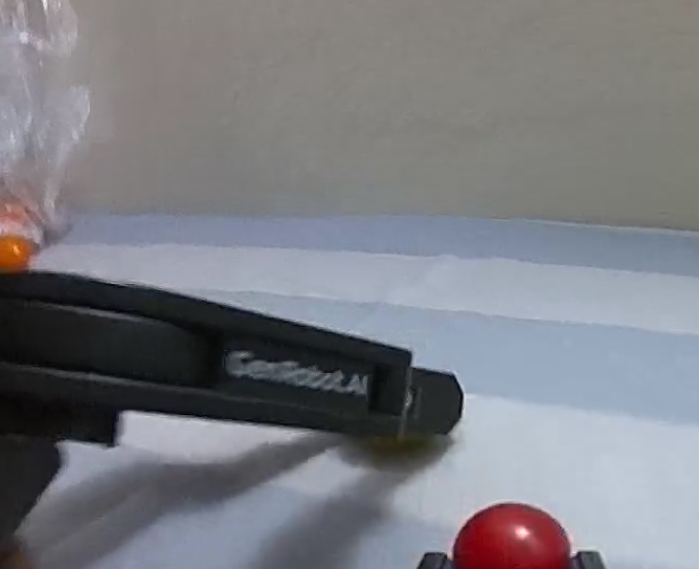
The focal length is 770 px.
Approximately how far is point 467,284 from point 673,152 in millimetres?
139

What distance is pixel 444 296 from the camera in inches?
13.28

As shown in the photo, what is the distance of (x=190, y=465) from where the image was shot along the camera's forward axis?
25.3cm

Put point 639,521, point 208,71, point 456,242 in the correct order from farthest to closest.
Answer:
1. point 208,71
2. point 456,242
3. point 639,521

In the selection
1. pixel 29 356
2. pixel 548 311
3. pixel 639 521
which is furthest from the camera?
pixel 548 311

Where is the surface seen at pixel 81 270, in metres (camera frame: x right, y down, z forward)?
(-0.174, -0.012, 0.482)

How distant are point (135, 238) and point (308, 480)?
333 mm

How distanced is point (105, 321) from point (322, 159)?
375 mm

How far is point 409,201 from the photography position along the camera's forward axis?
47.0 cm

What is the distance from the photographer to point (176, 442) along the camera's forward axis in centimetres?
26.7

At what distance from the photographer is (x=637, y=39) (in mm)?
364

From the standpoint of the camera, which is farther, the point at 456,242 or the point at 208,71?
the point at 208,71

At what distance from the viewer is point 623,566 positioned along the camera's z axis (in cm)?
17.1

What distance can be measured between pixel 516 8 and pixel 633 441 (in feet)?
0.85

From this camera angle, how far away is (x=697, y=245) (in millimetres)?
352

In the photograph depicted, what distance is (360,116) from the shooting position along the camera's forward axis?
461 millimetres

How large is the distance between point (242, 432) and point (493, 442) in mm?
88

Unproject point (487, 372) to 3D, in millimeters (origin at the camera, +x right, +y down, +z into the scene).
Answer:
(48, 31, 268)

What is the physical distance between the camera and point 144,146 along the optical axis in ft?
1.82

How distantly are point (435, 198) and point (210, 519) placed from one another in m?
0.28

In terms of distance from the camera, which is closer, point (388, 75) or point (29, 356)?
point (29, 356)

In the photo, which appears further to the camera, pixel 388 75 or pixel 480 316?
pixel 388 75

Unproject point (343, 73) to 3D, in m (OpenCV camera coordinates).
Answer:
(-0.007, -0.125, 0.454)
